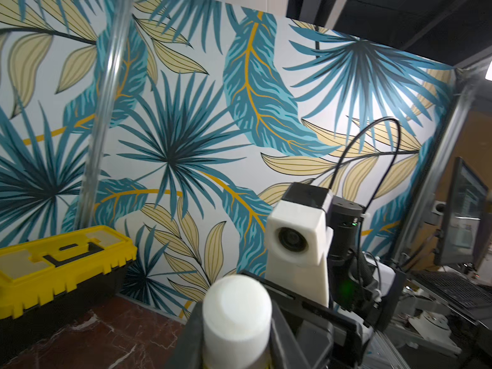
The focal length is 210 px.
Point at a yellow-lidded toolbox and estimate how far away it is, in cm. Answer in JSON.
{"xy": [21, 289], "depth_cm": 42.5}
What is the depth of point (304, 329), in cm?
13.7
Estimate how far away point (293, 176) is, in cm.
66.6
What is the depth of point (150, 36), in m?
0.684
